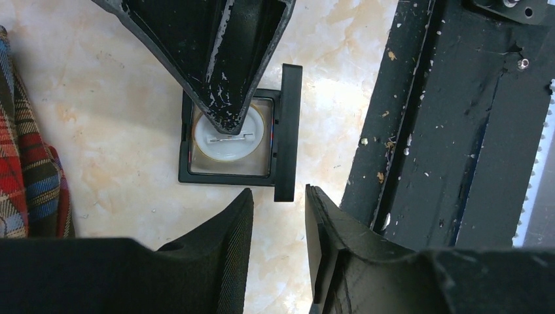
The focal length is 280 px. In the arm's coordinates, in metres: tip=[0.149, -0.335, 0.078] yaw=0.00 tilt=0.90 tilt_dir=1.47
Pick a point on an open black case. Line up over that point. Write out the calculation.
Open black case: at (222, 178)
Where the gripper would land: (272, 184)
Offset right in the picture ≈ -0.036 m
Offset up in the picture ≈ 0.005 m
Picture right, in the arm's axes = (cos(yaw), sin(yaw)) = (cos(0.00), sin(0.00)) = (1.000, 0.000)
Picture up, in the arm's axes = (-sin(yaw), cos(yaw)) = (0.000, 1.000)
Move = offset right × picture right + offset up × picture up = -0.036 × (1.000, 0.000) + 0.005 × (0.000, 1.000) = (-0.036, 0.005) m
New position = tip + move = (0.149, -0.335) + (-0.036, 0.005) = (0.113, -0.330) m
Distance to move = √((-0.036)² + 0.005²) = 0.036 m
Lined up before moving (within 0.02 m)? 0.036 ≥ 0.02, so no
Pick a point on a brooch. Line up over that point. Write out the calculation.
Brooch: at (229, 148)
Where the gripper would land: (272, 184)
Offset right in the picture ≈ -0.031 m
Offset up in the picture ≈ 0.026 m
Picture right, in the arm's axes = (cos(yaw), sin(yaw)) = (cos(0.00), sin(0.00)) = (1.000, 0.000)
Picture up, in the arm's axes = (-sin(yaw), cos(yaw)) = (0.000, 1.000)
Move = offset right × picture right + offset up × picture up = -0.031 × (1.000, 0.000) + 0.026 × (0.000, 1.000) = (-0.031, 0.026) m
New position = tip + move = (0.149, -0.335) + (-0.031, 0.026) = (0.118, -0.309) m
Distance to move = √((-0.031)² + 0.026²) = 0.040 m
Lined up before moving (within 0.02 m)? 0.040 ≥ 0.02, so no
